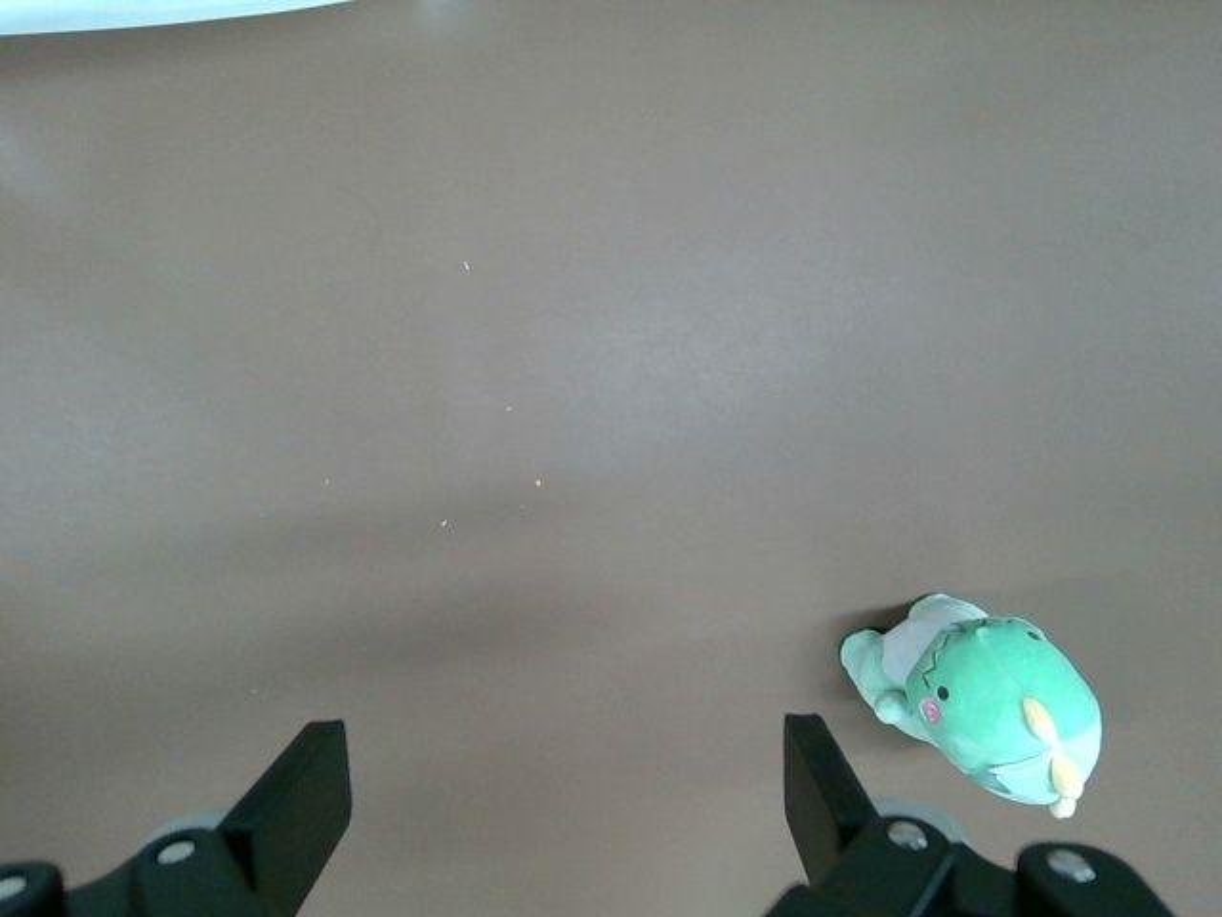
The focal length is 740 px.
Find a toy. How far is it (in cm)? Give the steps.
Pixel: (978, 686)
Opposite edges: (942, 751), (1027, 622)
Span in pixels = sqrt((1027 - 942)^2 + (751 - 622)^2) = 154 px
Physical span: about 9.7 cm
Distance = focal length * physical span / span in pixels = 740 * 9.7 / 154 = 46.6 cm
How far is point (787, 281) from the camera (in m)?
0.580
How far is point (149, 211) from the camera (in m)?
0.559
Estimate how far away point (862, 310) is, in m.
0.583
